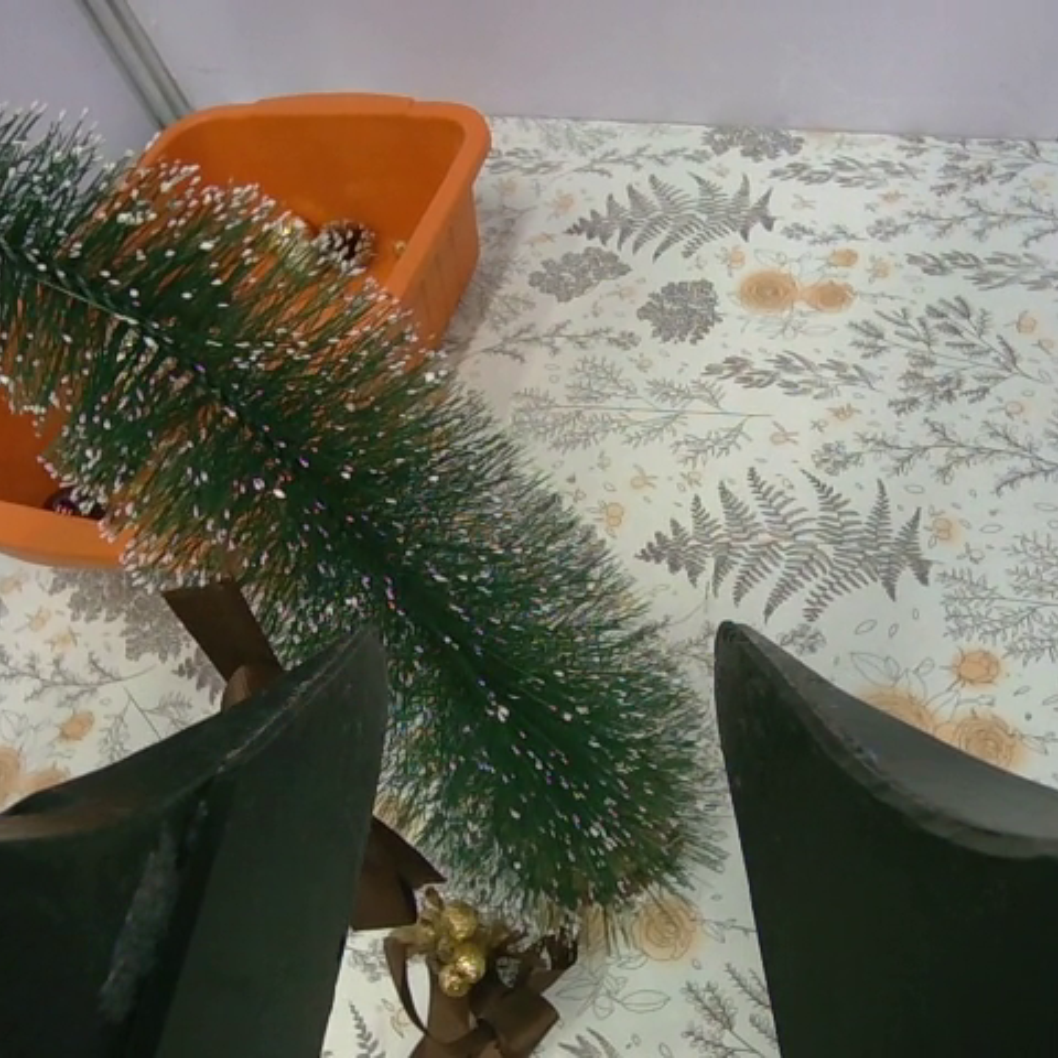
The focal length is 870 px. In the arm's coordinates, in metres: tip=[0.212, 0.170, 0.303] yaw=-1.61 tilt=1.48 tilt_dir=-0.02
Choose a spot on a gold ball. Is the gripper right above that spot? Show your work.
Gold ball: pixel (461, 920)
Spot straight below the gripper: (705, 945)
Gap right in the picture ≈ -0.081 m
Gap up in the picture ≈ -0.004 m
Picture right, in the arm's axes = (cos(yaw), sin(yaw)) = (cos(-1.61), sin(-1.61)) = (-0.039, -0.999)
Picture up, in the arm's axes = (-sin(yaw), cos(yaw)) = (0.999, -0.039)
Move = gap right * picture right + gap up * picture up = -0.081 * (-0.039, -0.999) + (-0.004) * (0.999, -0.039) = (-0.001, 0.081) m
Target = tip + move = (0.212, 0.170) + (-0.001, 0.081) = (0.211, 0.251) m
Distance to move = sqrt((-0.001)^2 + 0.081^2) = 0.081 m
Lined up (within 0.02 m)? 0.081 >= 0.02, so no
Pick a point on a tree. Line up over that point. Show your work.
Tree: pixel (254, 413)
Spot straight below the gripper: (705, 945)
Gap right in the picture ≈ -0.064 m
Gap up in the picture ≈ 0.063 m
Picture right, in the arm's axes = (cos(yaw), sin(yaw)) = (cos(-1.61), sin(-1.61)) = (-0.039, -0.999)
Picture up, in the arm's axes = (-sin(yaw), cos(yaw)) = (0.999, -0.039)
Move = gap right * picture right + gap up * picture up = -0.064 * (-0.039, -0.999) + 0.063 * (0.999, -0.039) = (0.065, 0.061) m
Target = tip + move = (0.212, 0.170) + (0.065, 0.061) = (0.277, 0.231) m
Distance to move = sqrt(0.065^2 + 0.061^2) = 0.089 m
Lined up before the move (within 0.02 m)? 0.089 >= 0.02, so no
